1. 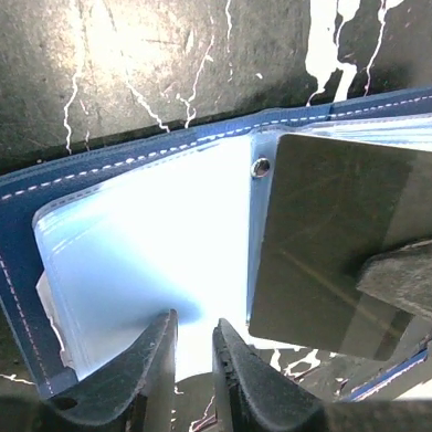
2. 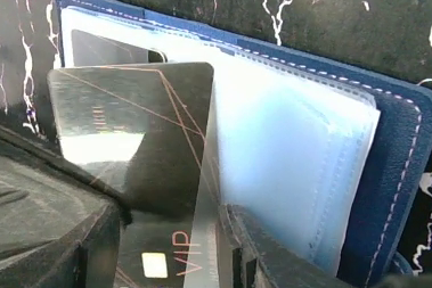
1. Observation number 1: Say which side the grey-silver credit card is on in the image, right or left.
right
